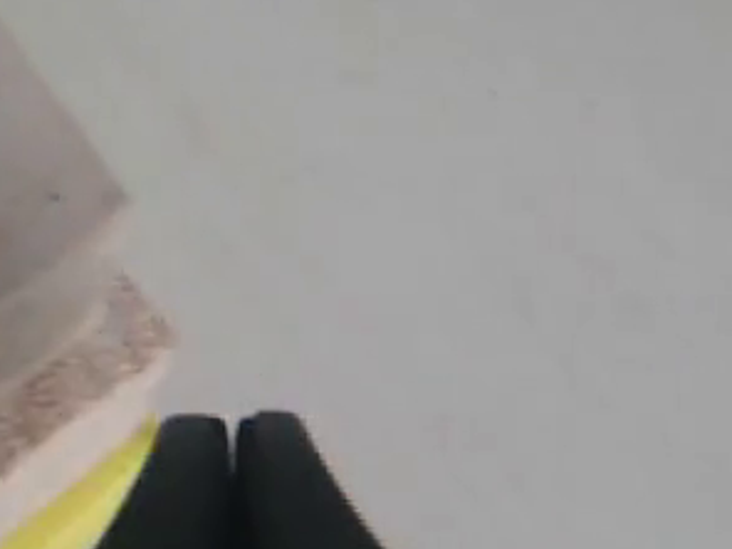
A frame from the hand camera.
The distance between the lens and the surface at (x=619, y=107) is 42.8 centimeters.
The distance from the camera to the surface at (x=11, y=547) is 18.9 centimeters.
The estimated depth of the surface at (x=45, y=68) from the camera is 37.6 centimeters.
